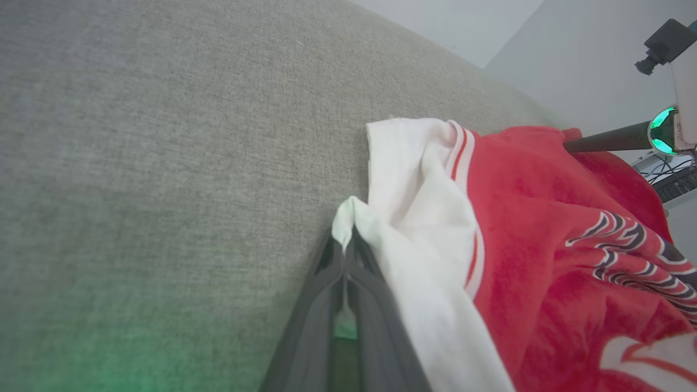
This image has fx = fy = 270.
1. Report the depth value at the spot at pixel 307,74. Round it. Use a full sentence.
By my estimate, the spot at pixel 307,74 is 13 centimetres from the camera.
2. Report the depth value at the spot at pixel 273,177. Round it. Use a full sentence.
By my estimate, the spot at pixel 273,177 is 10 centimetres from the camera.
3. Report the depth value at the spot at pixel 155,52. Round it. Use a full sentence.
By my estimate, the spot at pixel 155,52 is 10 centimetres from the camera.
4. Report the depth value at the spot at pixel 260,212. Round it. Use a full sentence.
By my estimate, the spot at pixel 260,212 is 9 centimetres from the camera.
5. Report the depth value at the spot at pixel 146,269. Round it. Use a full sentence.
By my estimate, the spot at pixel 146,269 is 7 centimetres from the camera.
